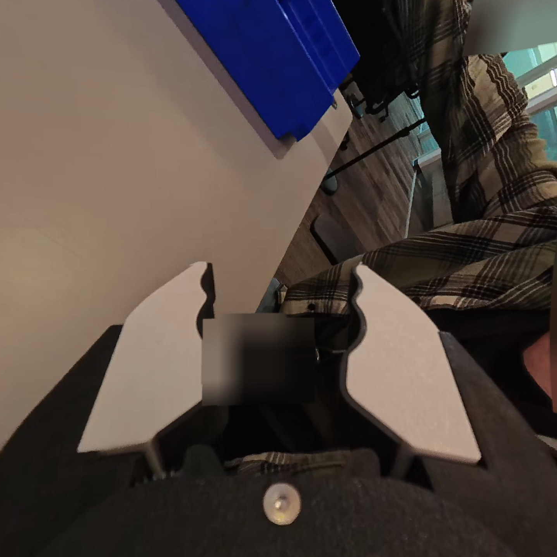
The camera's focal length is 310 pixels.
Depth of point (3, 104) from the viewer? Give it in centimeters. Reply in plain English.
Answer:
From the lens, point (3, 104) is about 21.8 centimeters away.
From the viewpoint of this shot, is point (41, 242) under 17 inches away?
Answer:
Yes
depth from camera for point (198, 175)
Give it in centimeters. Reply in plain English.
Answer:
Point (198, 175) appears at a camera distance of 32.7 centimeters.
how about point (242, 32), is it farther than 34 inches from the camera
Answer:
No
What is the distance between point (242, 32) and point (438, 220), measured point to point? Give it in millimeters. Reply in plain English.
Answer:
The straight-line distance between point (242, 32) and point (438, 220) is 3676 millimeters.
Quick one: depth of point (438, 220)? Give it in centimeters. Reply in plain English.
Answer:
Measured from the camera, point (438, 220) is 351.8 centimeters away.
